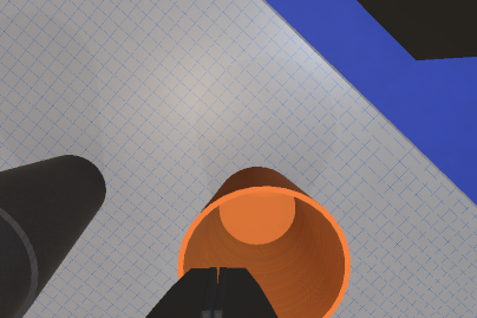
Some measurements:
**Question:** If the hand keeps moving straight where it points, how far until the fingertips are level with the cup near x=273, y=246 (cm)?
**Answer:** 13.4 cm.

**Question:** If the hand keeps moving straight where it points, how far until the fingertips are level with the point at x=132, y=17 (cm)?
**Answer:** 13.9 cm.

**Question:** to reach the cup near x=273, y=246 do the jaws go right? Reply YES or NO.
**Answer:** YES.

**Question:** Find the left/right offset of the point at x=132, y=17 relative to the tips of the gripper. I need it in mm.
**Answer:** Left 70 mm.

